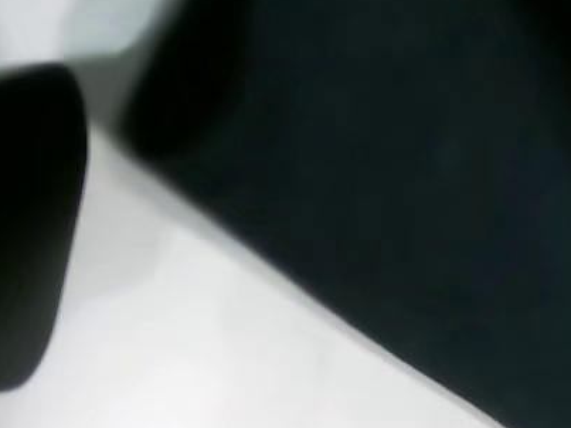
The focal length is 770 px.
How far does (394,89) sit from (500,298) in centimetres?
7.2

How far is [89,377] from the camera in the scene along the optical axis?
0.476 feet

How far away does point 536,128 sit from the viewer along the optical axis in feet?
0.710

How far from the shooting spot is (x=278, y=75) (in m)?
0.159

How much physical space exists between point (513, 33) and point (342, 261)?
0.271 ft

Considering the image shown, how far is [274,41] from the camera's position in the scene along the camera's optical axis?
0.518 ft

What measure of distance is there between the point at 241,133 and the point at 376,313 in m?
0.058

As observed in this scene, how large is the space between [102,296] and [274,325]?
4.0 cm

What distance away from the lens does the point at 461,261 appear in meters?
0.203

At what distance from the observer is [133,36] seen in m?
0.140

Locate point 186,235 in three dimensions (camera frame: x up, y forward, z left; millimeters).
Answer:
(-4, 152, 19)

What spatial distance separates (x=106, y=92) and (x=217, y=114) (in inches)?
0.91

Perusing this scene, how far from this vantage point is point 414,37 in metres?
0.182

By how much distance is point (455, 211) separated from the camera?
199 mm

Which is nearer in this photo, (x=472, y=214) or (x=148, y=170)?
(x=148, y=170)

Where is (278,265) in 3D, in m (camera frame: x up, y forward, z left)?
(-0.010, 0.166, 0.001)

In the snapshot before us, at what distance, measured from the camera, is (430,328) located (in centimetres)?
19.8

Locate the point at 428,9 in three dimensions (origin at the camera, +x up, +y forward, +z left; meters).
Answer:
(0.051, 0.183, -0.035)
